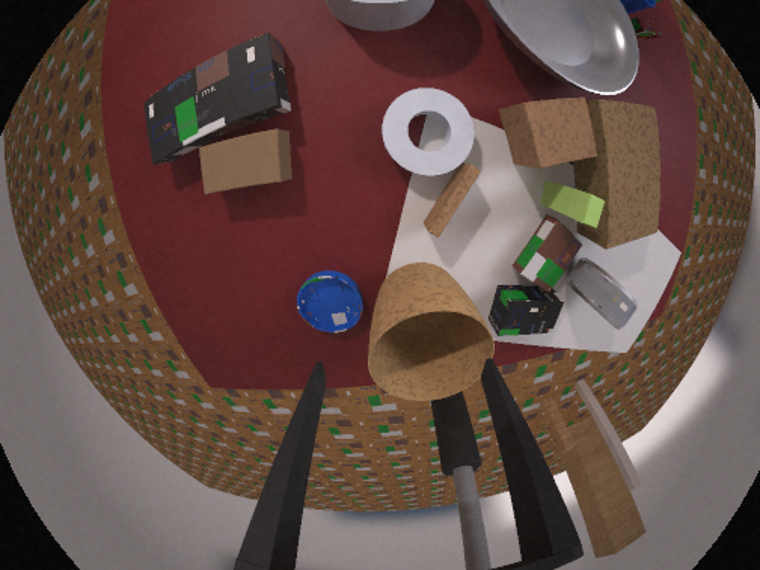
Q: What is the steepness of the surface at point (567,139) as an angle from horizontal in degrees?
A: 0
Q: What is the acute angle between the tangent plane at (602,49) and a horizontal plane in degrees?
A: 31
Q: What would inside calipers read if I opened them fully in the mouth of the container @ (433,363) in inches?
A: 3.6
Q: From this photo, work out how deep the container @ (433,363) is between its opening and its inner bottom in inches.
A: 3.3
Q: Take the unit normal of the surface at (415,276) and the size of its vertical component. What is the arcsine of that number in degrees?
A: 6
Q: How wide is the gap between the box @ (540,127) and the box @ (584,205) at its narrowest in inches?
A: 0.9
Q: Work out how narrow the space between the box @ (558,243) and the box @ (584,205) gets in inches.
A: 0.3
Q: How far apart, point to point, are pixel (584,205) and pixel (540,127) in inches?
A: 2.6
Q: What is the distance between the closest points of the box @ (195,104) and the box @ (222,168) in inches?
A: 0.3
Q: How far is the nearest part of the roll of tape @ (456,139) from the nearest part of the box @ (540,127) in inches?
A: 1.3
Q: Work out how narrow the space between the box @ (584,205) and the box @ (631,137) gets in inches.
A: 0.8
